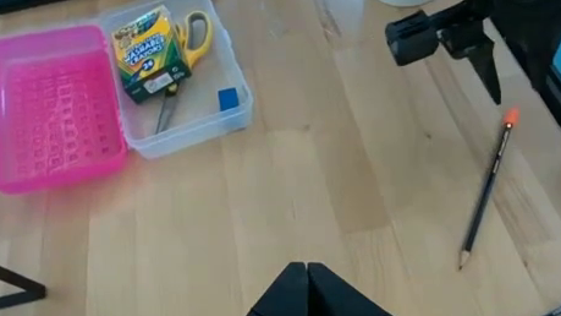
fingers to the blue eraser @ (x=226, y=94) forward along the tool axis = 35 cm.
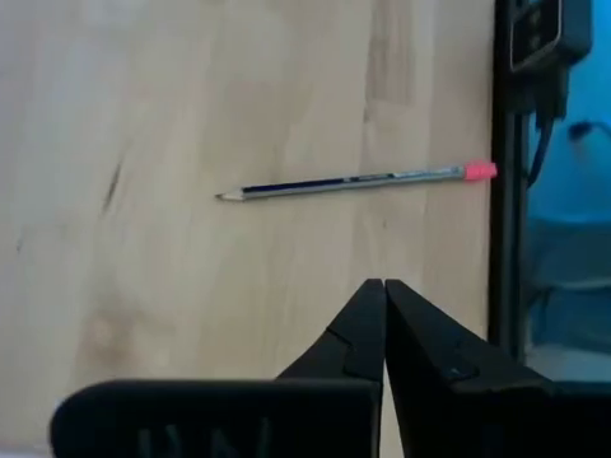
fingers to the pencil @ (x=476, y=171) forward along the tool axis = 18 cm.
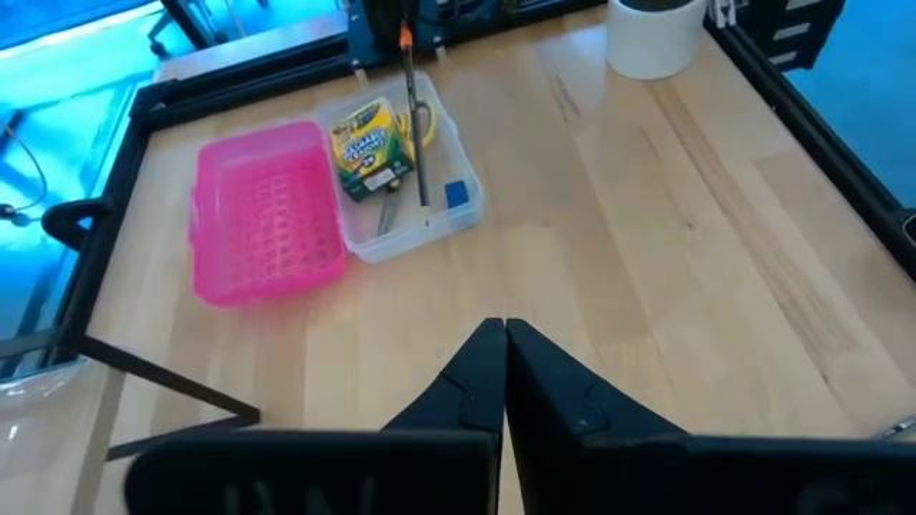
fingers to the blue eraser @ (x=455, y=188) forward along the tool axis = 36 cm.
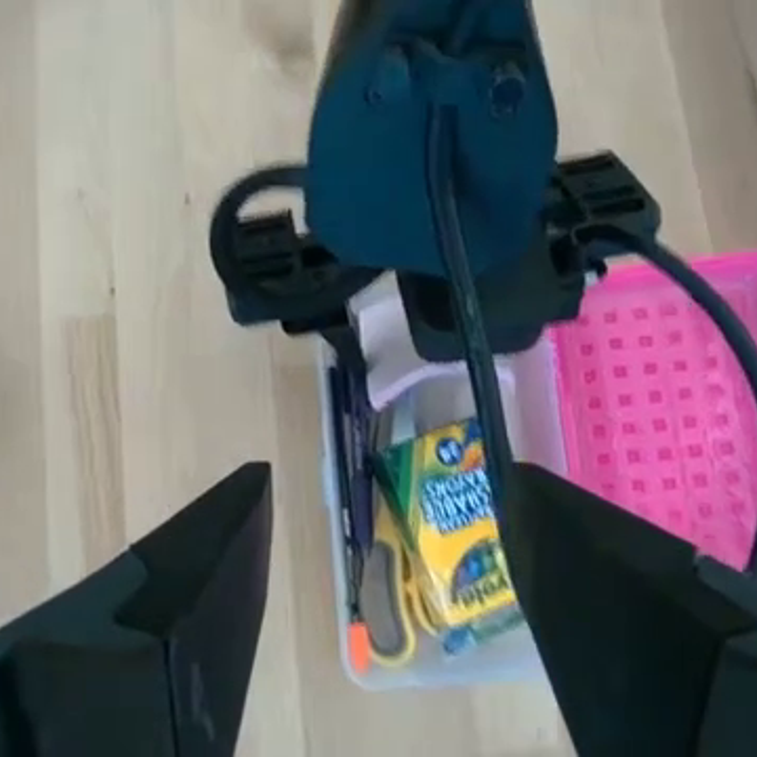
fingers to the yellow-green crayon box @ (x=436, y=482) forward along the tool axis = 23 cm.
